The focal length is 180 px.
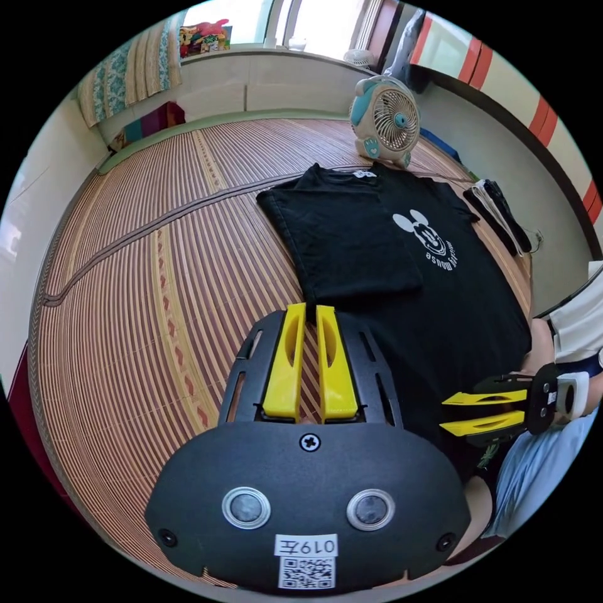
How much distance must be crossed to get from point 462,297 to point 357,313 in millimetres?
291

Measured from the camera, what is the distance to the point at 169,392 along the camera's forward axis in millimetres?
184

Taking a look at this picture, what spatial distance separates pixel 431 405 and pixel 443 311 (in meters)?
0.17

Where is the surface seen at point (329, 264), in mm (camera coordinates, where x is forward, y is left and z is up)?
(271, -38, 65)

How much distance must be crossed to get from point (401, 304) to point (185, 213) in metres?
0.47

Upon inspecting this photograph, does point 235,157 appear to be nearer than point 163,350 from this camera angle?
No

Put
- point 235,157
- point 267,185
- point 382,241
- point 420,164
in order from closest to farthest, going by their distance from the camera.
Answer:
1. point 382,241
2. point 267,185
3. point 235,157
4. point 420,164

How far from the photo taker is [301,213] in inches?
12.18

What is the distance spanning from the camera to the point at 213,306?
0.785 feet

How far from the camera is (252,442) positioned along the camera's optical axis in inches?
1.77

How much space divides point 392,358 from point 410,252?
0.728ft

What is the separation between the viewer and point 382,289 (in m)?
0.26

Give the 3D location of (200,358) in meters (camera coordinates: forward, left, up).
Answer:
(0.209, 0.142, -0.071)

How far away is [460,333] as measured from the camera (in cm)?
26.7

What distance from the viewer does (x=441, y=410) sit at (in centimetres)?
20.8

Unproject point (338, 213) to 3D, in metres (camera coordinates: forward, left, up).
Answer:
(0.327, -0.067, 0.188)

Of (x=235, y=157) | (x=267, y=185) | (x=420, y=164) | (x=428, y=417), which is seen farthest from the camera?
(x=420, y=164)

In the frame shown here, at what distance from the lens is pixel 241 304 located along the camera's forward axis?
0.24m

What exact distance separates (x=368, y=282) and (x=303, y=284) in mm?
102

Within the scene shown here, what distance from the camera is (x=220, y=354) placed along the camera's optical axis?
21.6 centimetres

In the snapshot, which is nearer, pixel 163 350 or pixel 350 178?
pixel 163 350

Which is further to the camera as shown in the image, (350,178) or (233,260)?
(350,178)

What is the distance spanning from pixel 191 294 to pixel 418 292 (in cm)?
38.3
